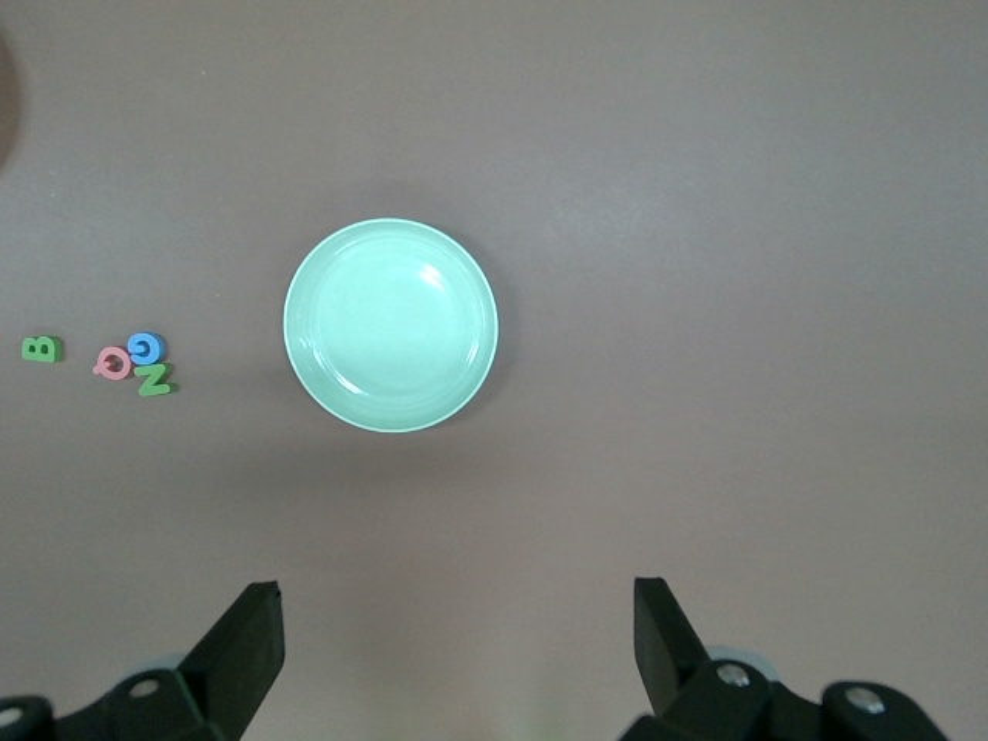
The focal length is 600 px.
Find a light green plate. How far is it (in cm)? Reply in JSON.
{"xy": [389, 304], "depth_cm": 57.0}
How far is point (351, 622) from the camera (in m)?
0.623
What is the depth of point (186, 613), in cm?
62.2
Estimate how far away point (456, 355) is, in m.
0.576
